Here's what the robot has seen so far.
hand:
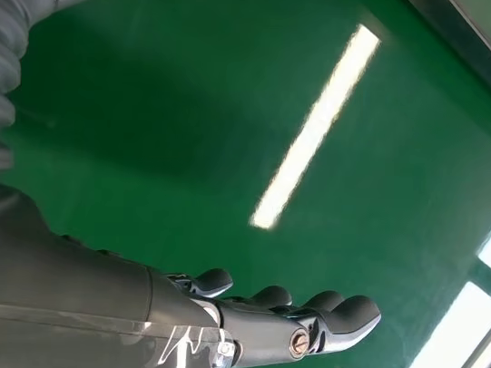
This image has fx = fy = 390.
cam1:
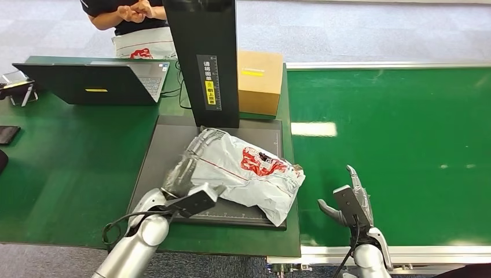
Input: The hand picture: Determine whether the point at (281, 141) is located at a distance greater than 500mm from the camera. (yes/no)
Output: No.
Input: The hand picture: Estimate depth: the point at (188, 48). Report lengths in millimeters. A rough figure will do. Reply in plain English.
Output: Maybe 209mm.
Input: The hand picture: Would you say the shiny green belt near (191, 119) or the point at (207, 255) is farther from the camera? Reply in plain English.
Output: The point at (207, 255) is further away.
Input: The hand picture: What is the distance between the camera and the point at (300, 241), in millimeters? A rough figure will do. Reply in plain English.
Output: It's roughly 287mm from the lens.
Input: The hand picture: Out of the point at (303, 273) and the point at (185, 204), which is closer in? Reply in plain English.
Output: Pretty sure it's the point at (185, 204).
